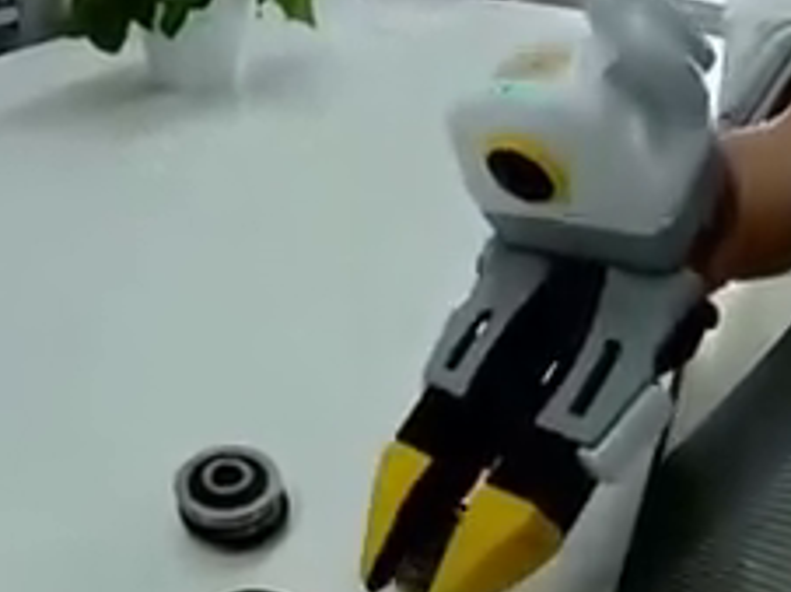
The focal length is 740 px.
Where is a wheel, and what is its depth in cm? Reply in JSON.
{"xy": [229, 499], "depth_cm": 27.1}
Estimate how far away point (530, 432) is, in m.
0.218
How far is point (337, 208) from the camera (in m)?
0.548
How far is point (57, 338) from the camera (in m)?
0.393
